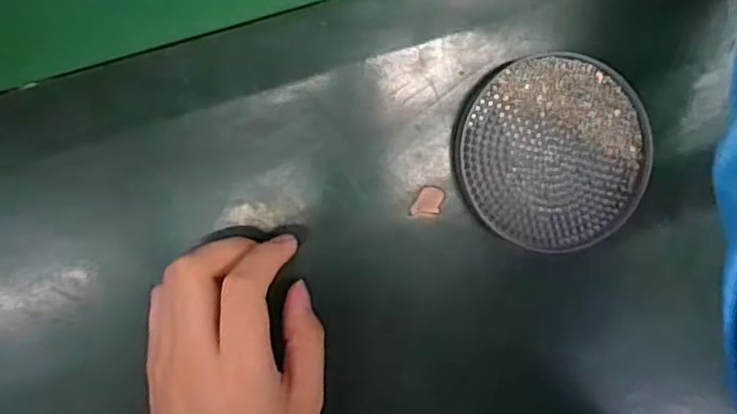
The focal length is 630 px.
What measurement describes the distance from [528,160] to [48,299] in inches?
11.58

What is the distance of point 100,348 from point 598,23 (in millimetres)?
362

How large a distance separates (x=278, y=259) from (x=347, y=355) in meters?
0.139

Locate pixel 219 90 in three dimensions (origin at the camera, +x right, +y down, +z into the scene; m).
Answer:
(-0.083, -0.066, 0.368)

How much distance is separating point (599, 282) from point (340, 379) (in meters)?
0.200

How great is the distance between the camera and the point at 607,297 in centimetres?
45.3

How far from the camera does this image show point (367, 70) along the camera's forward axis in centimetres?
36.8

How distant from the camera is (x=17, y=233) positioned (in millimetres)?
383

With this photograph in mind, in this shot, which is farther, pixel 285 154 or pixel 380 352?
pixel 380 352

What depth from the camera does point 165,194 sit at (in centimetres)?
37.9

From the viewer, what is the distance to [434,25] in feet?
1.196

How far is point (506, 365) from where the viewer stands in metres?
0.477

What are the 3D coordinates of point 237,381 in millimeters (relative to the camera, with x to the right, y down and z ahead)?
(-61, 82, 308)

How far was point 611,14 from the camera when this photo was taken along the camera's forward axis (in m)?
0.381

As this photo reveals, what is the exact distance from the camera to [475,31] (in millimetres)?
367

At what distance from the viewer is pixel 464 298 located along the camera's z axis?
467mm

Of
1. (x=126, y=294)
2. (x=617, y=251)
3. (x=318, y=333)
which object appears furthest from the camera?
(x=617, y=251)

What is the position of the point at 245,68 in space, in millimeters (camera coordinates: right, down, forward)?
(-69, -78, 367)

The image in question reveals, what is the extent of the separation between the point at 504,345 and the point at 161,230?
0.848 ft

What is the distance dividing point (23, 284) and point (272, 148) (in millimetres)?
165

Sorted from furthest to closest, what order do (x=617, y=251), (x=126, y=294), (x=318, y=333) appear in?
(x=617, y=251) → (x=126, y=294) → (x=318, y=333)
